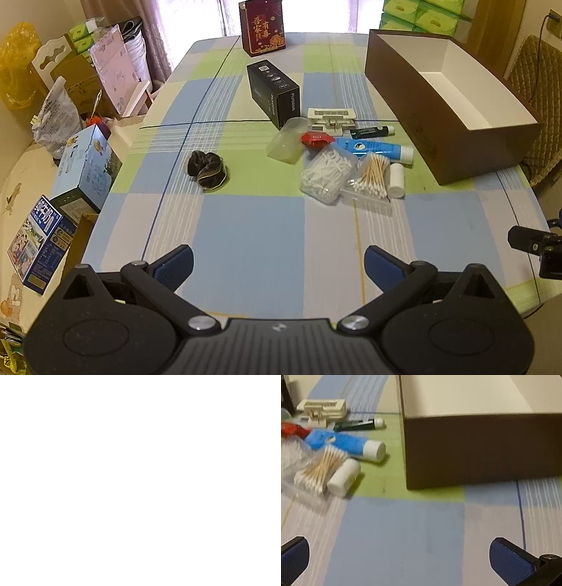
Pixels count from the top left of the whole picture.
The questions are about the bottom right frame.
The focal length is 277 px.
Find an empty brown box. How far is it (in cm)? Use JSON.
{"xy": [492, 447], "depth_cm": 30.0}
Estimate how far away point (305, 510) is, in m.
0.34
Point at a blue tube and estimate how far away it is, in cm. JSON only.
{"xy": [345, 443], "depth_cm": 38.8}
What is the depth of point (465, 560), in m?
0.29
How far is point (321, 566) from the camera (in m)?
0.29
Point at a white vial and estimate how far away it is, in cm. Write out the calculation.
Position in the image: (344, 473)
Opposite edges: (333, 495), (356, 460)
Size in the image = sqrt((356 - 333)^2 + (495 - 460)^2) = 42 px
Physical size: about 5.4 cm
Distance from the camera = focal length * physical size / size in the image = 277 * 5.4 / 42 = 35.6 cm
